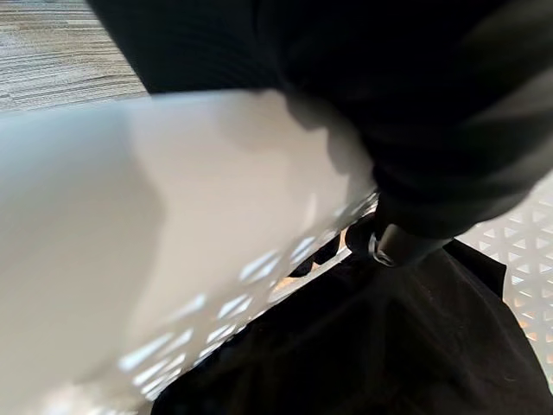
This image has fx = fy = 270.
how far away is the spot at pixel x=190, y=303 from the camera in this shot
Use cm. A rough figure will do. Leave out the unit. 7
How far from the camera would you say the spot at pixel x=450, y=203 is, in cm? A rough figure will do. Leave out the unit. 7
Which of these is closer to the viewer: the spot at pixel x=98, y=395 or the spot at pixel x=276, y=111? spot at pixel x=276, y=111
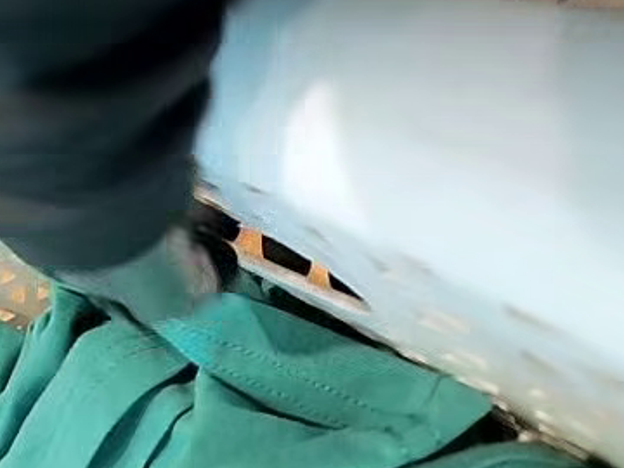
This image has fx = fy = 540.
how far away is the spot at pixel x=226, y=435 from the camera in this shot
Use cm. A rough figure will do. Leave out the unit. 12
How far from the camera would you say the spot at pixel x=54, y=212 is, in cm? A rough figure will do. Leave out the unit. 7
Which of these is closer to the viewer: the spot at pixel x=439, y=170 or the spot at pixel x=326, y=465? spot at pixel x=439, y=170
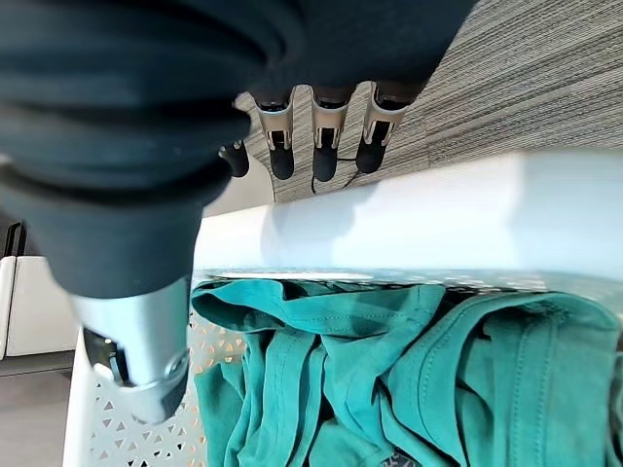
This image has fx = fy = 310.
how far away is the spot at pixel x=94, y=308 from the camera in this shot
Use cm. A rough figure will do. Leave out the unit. 6
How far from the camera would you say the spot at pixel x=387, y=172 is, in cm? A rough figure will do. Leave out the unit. 62
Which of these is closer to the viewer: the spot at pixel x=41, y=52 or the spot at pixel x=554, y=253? spot at pixel x=41, y=52
